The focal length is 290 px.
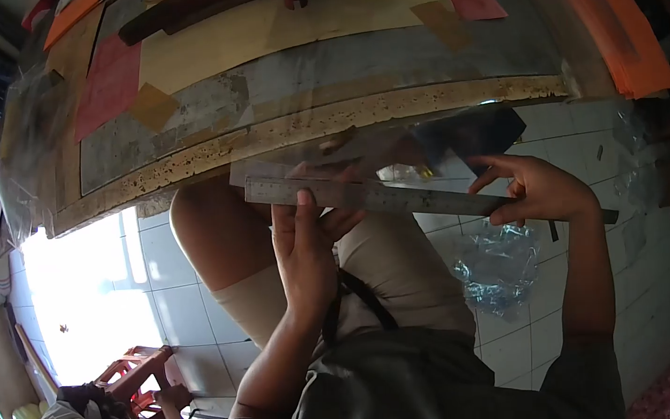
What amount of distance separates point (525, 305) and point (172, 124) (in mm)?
1502

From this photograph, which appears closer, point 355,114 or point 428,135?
point 355,114

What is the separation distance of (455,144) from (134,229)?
61.99 inches

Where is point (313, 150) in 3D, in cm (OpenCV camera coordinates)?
(-2.3, -6.1, 29.3)

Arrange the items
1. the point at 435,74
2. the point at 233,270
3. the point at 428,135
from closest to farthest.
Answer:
the point at 435,74, the point at 233,270, the point at 428,135

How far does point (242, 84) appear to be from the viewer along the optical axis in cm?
30.1

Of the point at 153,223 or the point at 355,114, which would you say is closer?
the point at 355,114

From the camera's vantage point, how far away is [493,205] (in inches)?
12.22

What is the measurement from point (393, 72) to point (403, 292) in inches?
13.45

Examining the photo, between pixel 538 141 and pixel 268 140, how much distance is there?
1.429 m

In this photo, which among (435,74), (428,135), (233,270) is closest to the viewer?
(435,74)

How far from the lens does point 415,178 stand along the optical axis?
45.85 inches

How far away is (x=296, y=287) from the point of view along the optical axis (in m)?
0.280

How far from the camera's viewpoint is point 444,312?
1.447 ft

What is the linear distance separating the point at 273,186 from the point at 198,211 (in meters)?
0.204

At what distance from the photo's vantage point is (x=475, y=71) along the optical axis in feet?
0.968

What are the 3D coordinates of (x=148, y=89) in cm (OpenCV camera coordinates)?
(-25.2, -15.8, 30.3)

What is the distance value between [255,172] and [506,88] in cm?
32.1

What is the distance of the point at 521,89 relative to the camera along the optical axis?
296 mm

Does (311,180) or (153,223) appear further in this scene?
(153,223)

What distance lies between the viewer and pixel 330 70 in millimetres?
300

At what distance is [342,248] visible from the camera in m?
0.579

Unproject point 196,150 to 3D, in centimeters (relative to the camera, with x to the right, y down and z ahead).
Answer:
(-16.1, -6.7, 30.2)
